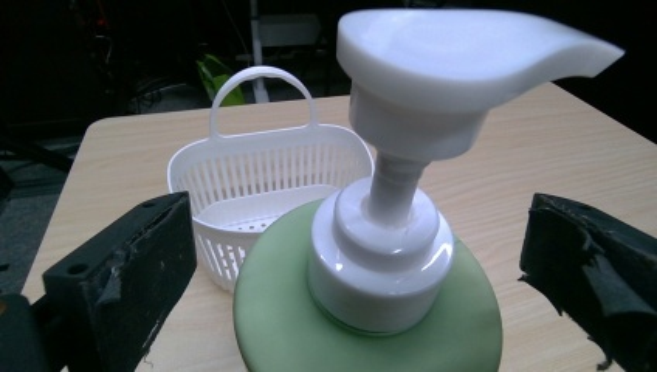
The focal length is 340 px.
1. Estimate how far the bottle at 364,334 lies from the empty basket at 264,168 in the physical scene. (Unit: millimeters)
It's about 246 millimeters.
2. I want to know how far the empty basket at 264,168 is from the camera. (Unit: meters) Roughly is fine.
Estimated at 0.32 meters.
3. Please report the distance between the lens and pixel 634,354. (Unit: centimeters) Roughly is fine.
It's roughly 6 centimeters from the lens.
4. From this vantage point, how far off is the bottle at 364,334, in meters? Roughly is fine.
The bottle at 364,334 sits about 0.09 meters away.
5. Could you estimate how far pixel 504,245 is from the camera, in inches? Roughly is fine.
It's roughly 14 inches from the lens.
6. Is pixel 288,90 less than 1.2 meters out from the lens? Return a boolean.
False
